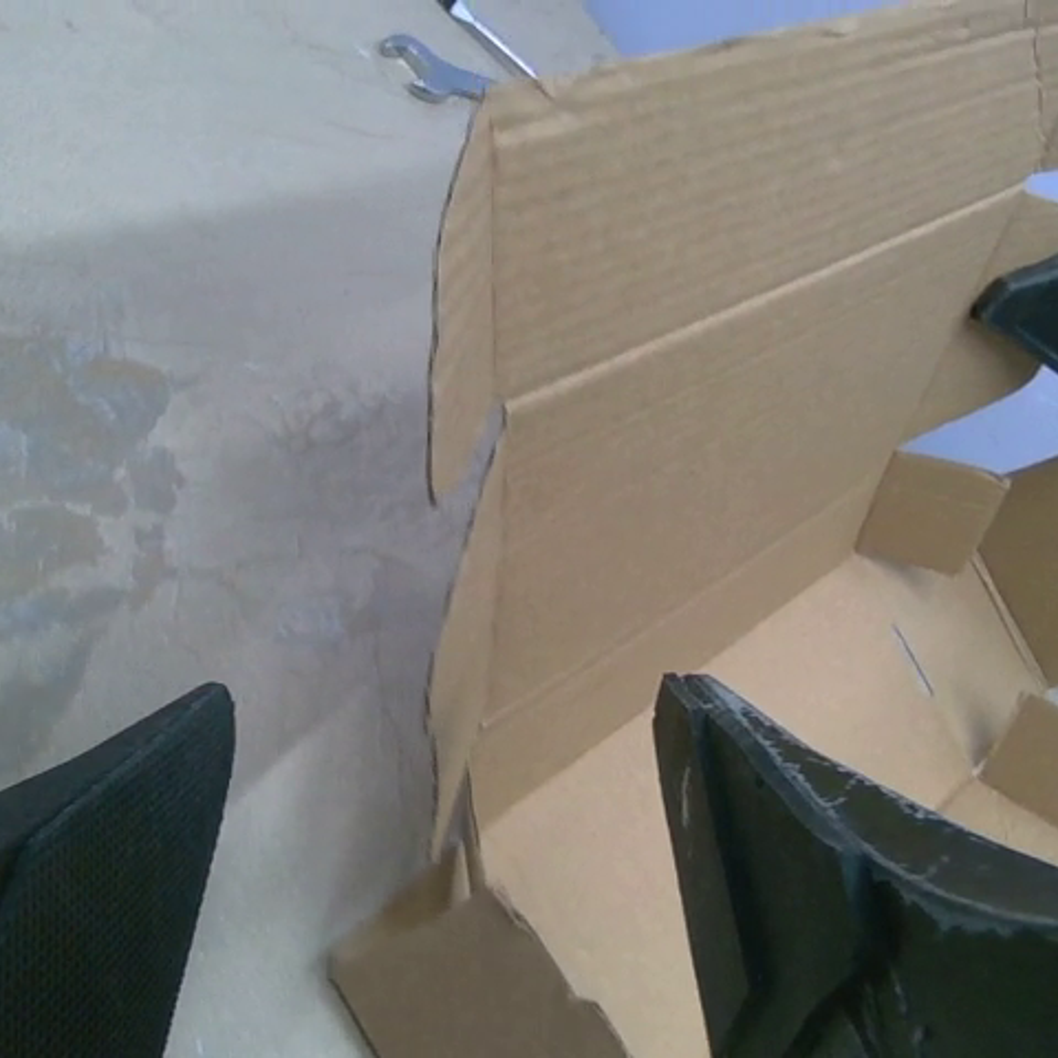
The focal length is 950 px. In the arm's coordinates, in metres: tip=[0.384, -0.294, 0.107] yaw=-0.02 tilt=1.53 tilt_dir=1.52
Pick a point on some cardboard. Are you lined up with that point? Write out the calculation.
Cardboard: at (737, 219)
Where the gripper would land if it went straight down: (205, 862)
Error right in the picture ≈ 0.017 m
Error up in the picture ≈ 0.076 m
Picture right, in the arm's axes = (cos(yaw), sin(yaw)) = (cos(-0.02), sin(-0.02)) = (1.000, -0.020)
Picture up, in the arm's axes = (-sin(yaw), cos(yaw)) = (0.020, 1.000)
Move = error right × picture right + error up × picture up = 0.017 × (1.000, -0.020) + 0.076 × (0.020, 1.000) = (0.019, 0.076) m
New position = tip + move = (0.384, -0.294) + (0.019, 0.076) = (0.403, -0.218) m
Distance to move = √(0.019² + 0.076²) = 0.078 m
Lined up (within 0.02 m)? 0.078 ≥ 0.02, so no
